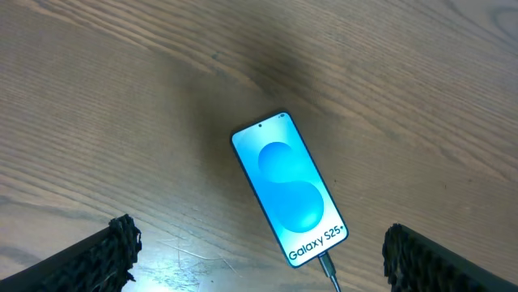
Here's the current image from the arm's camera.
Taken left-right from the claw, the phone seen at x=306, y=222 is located 49 millimetres right.
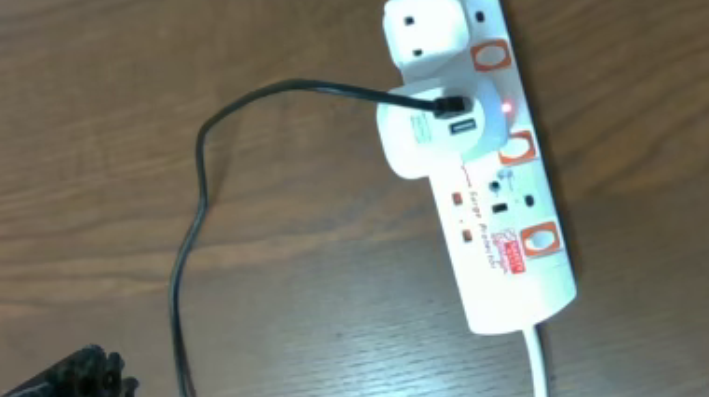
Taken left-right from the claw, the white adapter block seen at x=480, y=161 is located 46 millimetres right.
